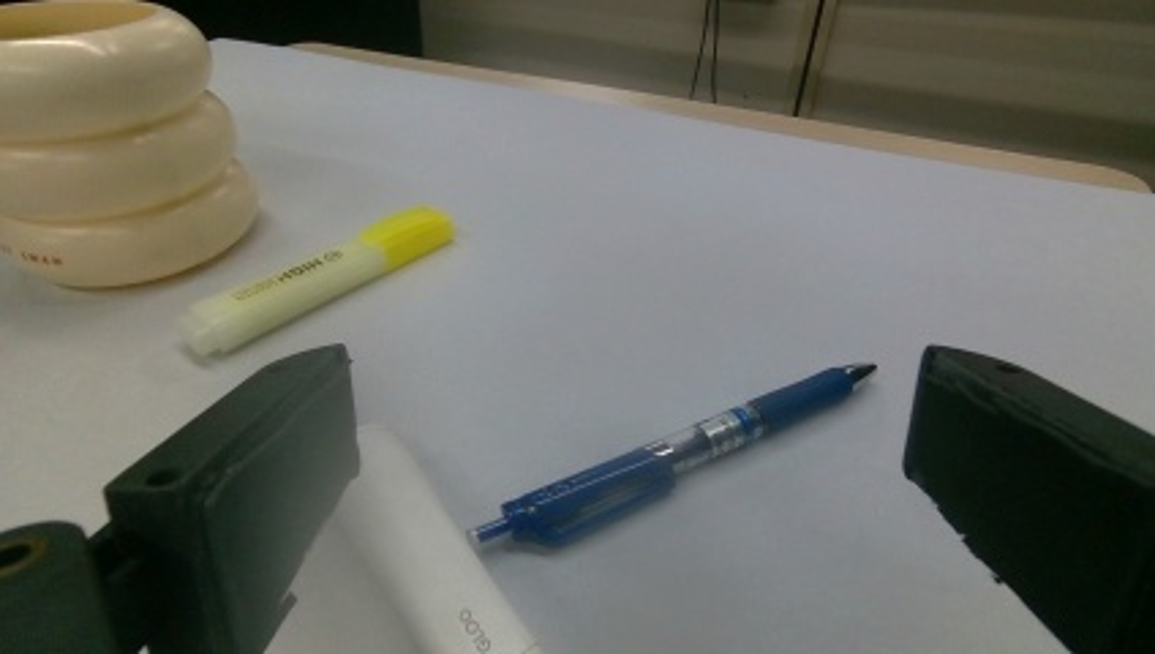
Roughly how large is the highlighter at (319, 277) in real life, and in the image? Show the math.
Real size ≈ 12.2 cm
Edge pixels: (183, 339), (452, 219)
Apparent size = √((452 − 183)² + (339 − 219)²) = 295 px
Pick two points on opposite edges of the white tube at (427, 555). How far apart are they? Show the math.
Real size ≈ 2.2 cm
Edge pixels: (385, 584), (462, 532)
Apparent size = √((462 − 385)² + (584 − 532)²) = 93 px
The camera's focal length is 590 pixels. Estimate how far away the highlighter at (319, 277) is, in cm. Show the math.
Distance = focal length × real size / apparent size = 590 × 12.2 / 295 = 24.4 cm
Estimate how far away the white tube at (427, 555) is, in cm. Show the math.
Distance = focal length × real size / apparent size = 590 × 2.2 / 93 = 14.0 cm
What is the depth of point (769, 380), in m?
0.212
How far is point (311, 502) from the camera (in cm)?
7.7
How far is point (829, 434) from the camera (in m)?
0.192
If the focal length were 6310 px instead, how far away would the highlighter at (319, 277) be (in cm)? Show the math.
Distance = focal length × real size / apparent size = 6310 × 12.2 / 295 = 261.0 cm
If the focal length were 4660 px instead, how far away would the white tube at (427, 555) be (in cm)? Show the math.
Distance = focal length × real size / apparent size = 4660 × 2.2 / 93 = 110.2 cm
